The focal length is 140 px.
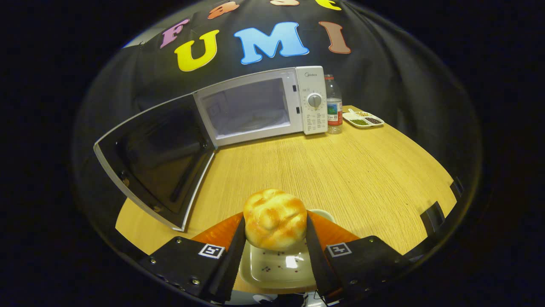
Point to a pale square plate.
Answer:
[276, 268]

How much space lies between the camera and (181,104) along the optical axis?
0.26 meters

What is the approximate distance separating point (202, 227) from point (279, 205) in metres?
0.19

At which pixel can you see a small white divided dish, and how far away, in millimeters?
(363, 119), 440 millimeters

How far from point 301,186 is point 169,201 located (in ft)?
0.82

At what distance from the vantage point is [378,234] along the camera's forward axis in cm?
13.7

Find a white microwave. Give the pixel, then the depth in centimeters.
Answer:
(264, 106), 38.1 centimeters

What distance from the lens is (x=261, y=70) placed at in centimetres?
55.1

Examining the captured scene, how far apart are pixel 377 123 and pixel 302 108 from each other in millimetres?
314

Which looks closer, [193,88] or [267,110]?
[267,110]

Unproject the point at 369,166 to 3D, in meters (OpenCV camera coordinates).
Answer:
(0.210, 0.019, 0.261)

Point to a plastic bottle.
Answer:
(333, 104)

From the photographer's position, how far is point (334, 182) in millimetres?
249

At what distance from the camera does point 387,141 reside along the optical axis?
1.056ft

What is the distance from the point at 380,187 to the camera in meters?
0.21

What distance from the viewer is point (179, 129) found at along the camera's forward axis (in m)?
0.26

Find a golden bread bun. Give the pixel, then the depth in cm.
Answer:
(275, 219), 10.6 cm

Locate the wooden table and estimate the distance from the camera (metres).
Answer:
(340, 170), 0.272 metres

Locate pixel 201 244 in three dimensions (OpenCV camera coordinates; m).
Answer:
(-0.048, 0.063, 0.063)

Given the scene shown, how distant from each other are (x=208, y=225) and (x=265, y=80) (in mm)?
405

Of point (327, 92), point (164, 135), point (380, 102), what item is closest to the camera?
point (164, 135)

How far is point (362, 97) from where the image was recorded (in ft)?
1.92
